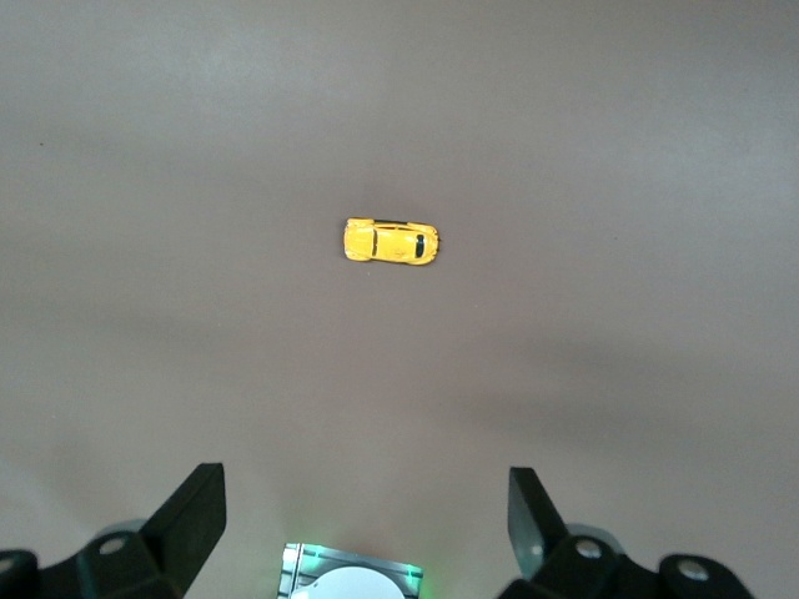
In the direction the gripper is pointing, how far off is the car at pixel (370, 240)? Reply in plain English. The along-axis distance from the fingertips to the car at pixel (370, 240) works out to 15.2in.
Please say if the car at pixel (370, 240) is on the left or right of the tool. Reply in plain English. Horizontally, the car at pixel (370, 240) is offset from the gripper to the left.
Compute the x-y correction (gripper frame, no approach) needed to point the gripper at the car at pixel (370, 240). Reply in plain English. The in-plane displacement from the gripper axis to the car at pixel (370, 240) amounts to 0.9in left and 3.3in up.
